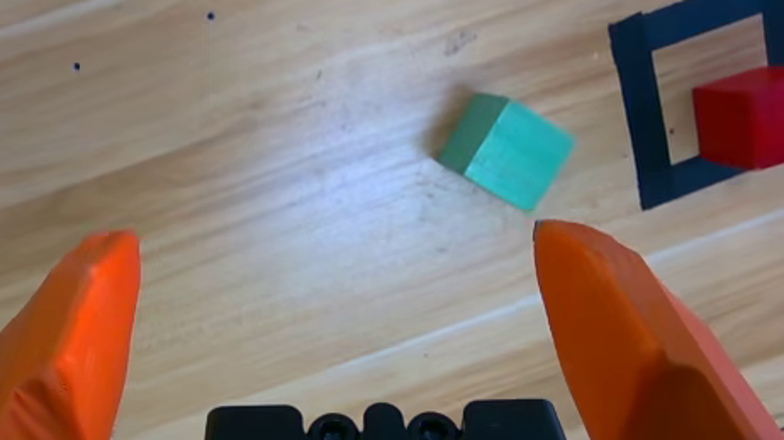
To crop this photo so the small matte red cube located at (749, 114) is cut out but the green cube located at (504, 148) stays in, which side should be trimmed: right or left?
right

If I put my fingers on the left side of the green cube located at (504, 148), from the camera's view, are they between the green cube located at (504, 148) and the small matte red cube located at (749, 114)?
no

